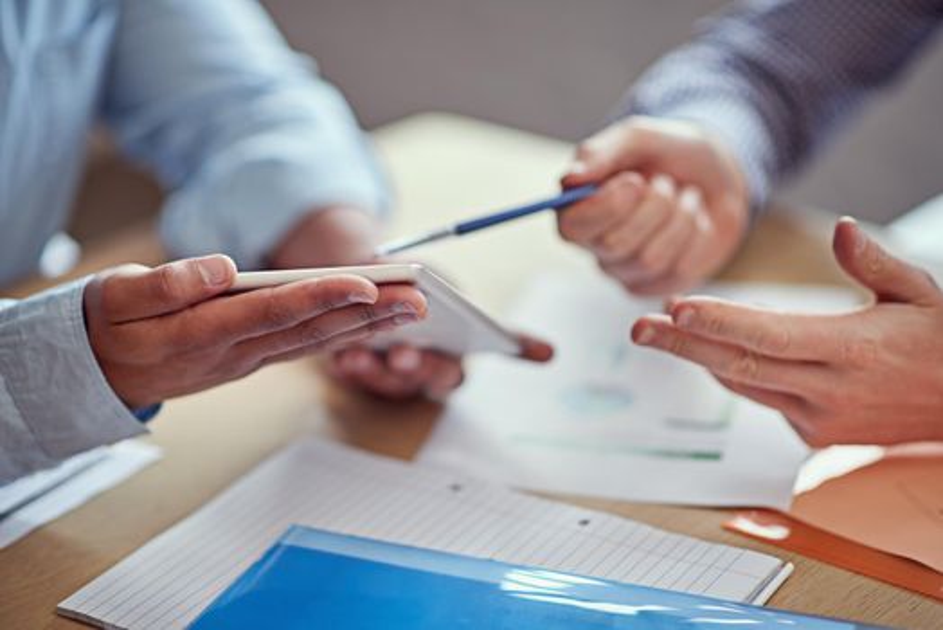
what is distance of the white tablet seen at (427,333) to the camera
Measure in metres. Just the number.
1.012

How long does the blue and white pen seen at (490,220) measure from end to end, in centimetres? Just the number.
13.8

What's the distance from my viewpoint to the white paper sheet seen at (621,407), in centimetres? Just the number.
105.2

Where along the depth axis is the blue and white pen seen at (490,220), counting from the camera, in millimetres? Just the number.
1055

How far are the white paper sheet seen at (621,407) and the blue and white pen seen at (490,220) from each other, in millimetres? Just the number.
135

